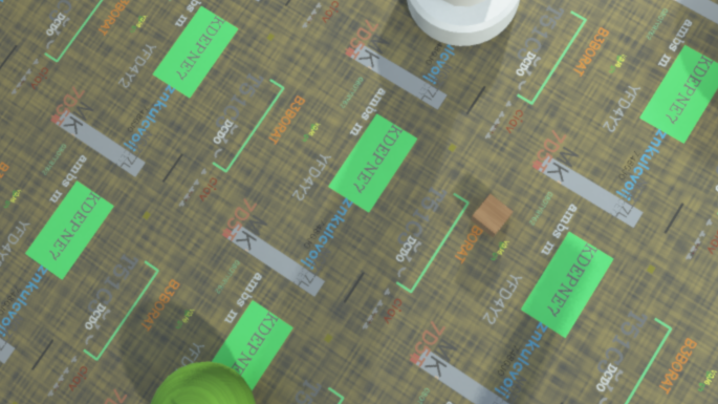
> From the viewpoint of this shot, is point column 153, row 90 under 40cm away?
no
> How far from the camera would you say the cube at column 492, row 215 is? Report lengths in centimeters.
55.3cm
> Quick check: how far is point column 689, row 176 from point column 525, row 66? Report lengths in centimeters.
15.4cm
